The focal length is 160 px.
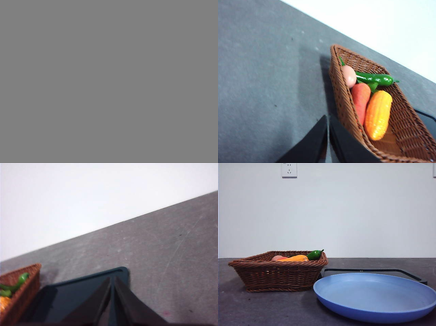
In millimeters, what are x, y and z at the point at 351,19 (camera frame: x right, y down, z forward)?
(109, -271, 705)

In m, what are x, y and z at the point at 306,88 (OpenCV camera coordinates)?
(-0.042, 0.015, 0.327)

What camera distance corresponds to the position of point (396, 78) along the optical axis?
26.75 inches

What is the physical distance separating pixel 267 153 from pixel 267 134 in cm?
2.6

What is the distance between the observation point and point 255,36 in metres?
0.367

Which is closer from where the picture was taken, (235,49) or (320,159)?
(320,159)

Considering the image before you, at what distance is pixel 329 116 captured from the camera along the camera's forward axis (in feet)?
0.996

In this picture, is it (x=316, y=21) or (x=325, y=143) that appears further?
(x=316, y=21)

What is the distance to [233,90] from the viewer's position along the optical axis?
23.9cm

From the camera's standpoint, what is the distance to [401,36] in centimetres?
77.4

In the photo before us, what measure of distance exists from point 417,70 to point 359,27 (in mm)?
453

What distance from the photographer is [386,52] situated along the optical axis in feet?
2.714

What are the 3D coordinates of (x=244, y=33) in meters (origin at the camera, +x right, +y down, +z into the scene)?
(-0.181, -0.106, 0.355)

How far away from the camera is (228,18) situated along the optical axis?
36.3cm

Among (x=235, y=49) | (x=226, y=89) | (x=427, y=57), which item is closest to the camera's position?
(x=226, y=89)

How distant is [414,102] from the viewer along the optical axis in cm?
58.1

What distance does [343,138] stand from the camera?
86 millimetres

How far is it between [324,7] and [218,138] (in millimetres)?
615

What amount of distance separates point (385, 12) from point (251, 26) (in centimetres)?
55.4

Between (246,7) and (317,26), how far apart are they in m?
0.262

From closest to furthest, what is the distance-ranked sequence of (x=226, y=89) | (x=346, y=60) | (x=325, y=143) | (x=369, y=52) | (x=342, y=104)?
(x=325, y=143) → (x=226, y=89) → (x=342, y=104) → (x=346, y=60) → (x=369, y=52)

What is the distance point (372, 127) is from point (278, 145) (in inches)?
6.06

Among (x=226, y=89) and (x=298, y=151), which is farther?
(x=226, y=89)
